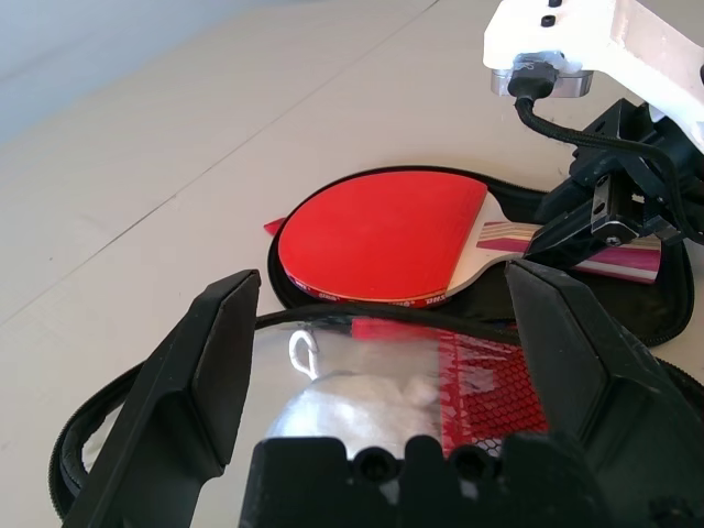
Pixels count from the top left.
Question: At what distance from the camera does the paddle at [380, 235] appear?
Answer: 300 millimeters

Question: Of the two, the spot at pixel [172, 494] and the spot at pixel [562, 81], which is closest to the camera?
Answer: the spot at pixel [172, 494]

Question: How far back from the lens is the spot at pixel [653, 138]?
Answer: 191 millimeters

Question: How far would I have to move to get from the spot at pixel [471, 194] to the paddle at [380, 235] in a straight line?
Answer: 73 millimeters

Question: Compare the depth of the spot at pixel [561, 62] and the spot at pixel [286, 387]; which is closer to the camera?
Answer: the spot at pixel [561, 62]

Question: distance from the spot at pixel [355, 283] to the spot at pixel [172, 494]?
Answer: 201 millimeters

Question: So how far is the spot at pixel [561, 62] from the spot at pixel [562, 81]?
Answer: 9 millimeters

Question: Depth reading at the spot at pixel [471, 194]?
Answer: 310 millimeters

